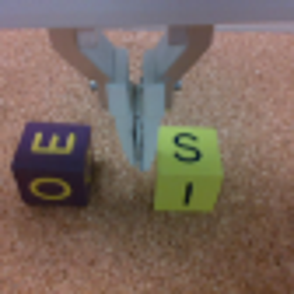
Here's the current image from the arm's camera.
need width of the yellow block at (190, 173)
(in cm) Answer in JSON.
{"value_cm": 3.2}
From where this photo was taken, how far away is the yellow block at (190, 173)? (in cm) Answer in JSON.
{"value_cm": 18.6}
